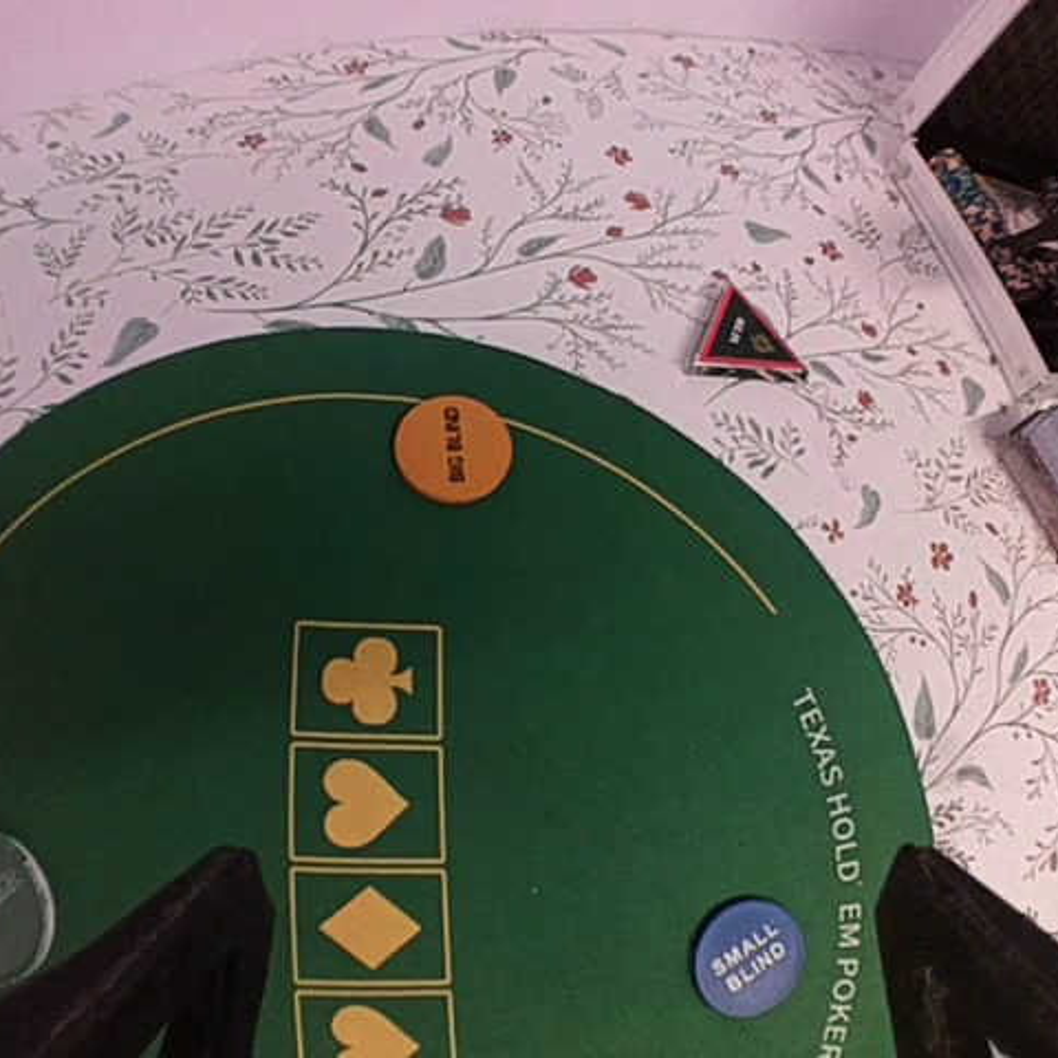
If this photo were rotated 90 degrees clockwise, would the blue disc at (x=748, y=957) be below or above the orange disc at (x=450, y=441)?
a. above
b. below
b
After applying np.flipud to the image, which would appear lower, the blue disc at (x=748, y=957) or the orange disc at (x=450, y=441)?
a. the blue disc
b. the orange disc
b
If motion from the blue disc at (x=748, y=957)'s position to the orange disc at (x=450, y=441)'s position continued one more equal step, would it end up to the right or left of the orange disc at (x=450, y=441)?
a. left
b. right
a
